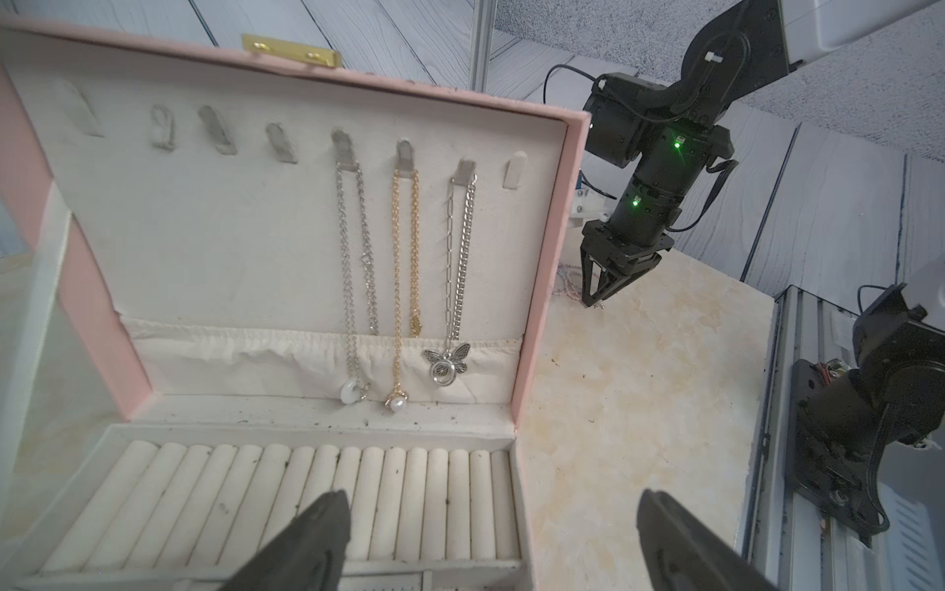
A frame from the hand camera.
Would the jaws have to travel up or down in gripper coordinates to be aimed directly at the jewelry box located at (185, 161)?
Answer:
up
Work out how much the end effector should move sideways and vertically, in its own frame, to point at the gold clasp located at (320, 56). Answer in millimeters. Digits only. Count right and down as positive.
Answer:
(-57, -110)
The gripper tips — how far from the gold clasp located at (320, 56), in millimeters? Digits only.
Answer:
147
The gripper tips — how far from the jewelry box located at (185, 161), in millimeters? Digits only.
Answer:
171
